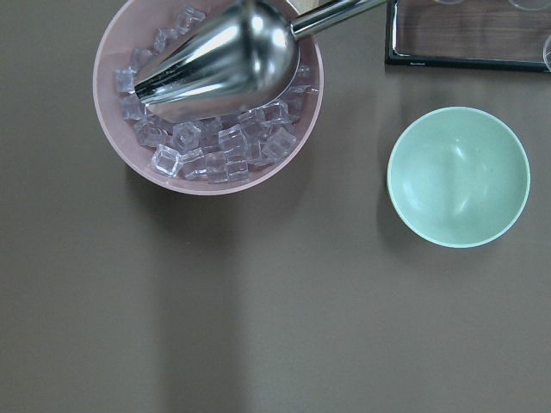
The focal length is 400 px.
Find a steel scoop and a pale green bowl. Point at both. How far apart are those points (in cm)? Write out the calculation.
Steel scoop: at (236, 64), depth ~ 32.9 cm
Pale green bowl: at (458, 174), depth ~ 42.5 cm
Gap in the image plane ~ 24.2 cm
Depth gap = 42.5 - 32.9 = 9.6 cm
Distance = sqrt(gap in the image plane**2 + depth gap**2) = sqrt(24.2**2 + 9.6**2) = 26.0 cm
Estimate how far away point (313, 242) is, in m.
0.43
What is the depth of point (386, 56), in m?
0.43
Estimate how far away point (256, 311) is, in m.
0.43
